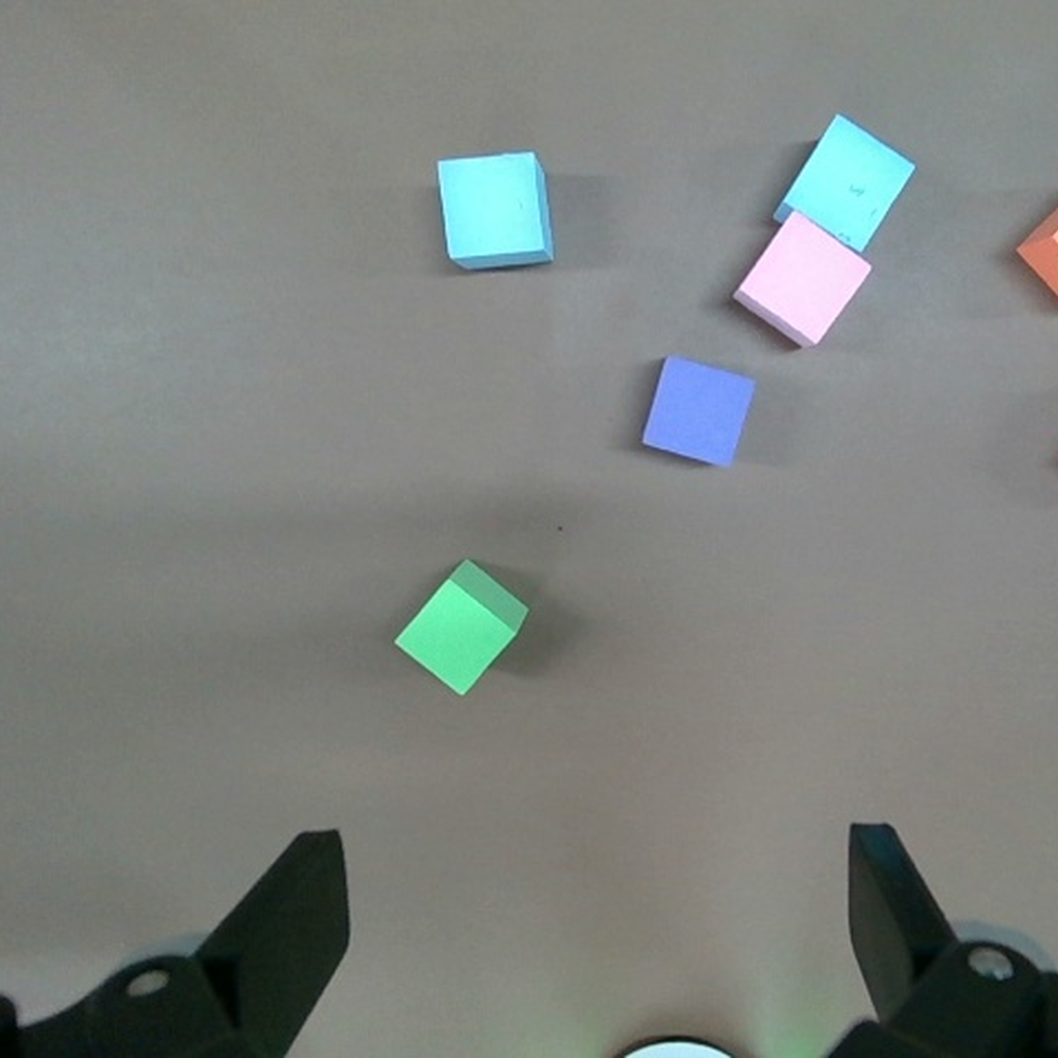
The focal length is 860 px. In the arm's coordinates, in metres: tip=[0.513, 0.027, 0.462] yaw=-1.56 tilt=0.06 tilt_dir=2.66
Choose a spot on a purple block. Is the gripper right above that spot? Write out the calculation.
Purple block: pixel (702, 402)
Where the gripper would land: (652, 507)
Offset right in the image ≈ 0.034 m
Offset up in the image ≈ 0.077 m
Image right, in the arm's axes = (cos(yaw), sin(yaw)) = (cos(-1.56), sin(-1.56)) = (0.011, -1.000)
Image up, in the arm's axes = (-sin(yaw), cos(yaw)) = (1.000, 0.011)
Move = offset right × image right + offset up × image up = 0.034 × (0.011, -1.000) + 0.077 × (1.000, 0.011) = (0.077, -0.033) m
Target = tip + move = (0.513, 0.027) + (0.077, -0.033) = (0.590, -0.006) m
Length of the move = √(0.077² + (-0.033)²) = 0.084 m
Lined up (within 0.02 m)? 0.084 ≥ 0.02, so no
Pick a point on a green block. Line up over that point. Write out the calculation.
Green block: pixel (461, 629)
Where the gripper would land: (652, 507)
Offset right in the image ≈ -0.123 m
Offset up in the image ≈ -0.068 m
Image right, in the arm's axes = (cos(yaw), sin(yaw)) = (cos(-1.56), sin(-1.56)) = (0.011, -1.000)
Image up, in the arm's axes = (-sin(yaw), cos(yaw)) = (1.000, 0.011)
Move = offset right × image right + offset up × image up = -0.123 × (0.011, -1.000) + (-0.068) × (1.000, 0.011) = (-0.069, 0.122) m
Target = tip + move = (0.513, 0.027) + (-0.069, 0.122) = (0.444, 0.149) m
Length of the move = √((-0.069)² + 0.122²) = 0.140 m
Lined up before the move (within 0.02 m)? 0.140 ≥ 0.02, so no
